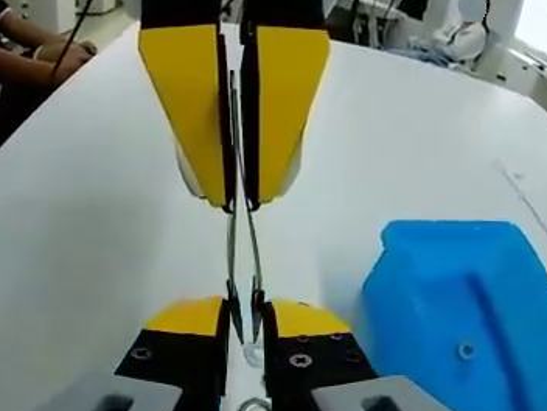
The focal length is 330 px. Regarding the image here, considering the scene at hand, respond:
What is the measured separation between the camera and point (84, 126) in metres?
0.266

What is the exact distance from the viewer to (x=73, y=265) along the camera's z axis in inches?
6.59

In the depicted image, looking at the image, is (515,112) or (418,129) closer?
(418,129)

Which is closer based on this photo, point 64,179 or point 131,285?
point 131,285

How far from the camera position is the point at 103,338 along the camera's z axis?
143mm

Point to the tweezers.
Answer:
(232,242)

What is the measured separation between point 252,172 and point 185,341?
0.049 m

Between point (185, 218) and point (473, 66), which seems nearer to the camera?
point (185, 218)

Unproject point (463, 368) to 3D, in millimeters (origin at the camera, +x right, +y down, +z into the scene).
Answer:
(117, 105, 160)

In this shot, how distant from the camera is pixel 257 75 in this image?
0.078 metres

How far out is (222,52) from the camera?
0.075m

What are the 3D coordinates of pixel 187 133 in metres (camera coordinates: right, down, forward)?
(-0.021, -0.017, 0.075)

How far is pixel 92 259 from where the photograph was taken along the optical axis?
175 mm

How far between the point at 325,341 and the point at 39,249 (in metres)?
0.177

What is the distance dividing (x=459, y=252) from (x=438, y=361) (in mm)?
75

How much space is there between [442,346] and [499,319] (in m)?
0.058

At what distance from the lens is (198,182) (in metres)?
0.078

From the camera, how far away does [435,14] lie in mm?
3540
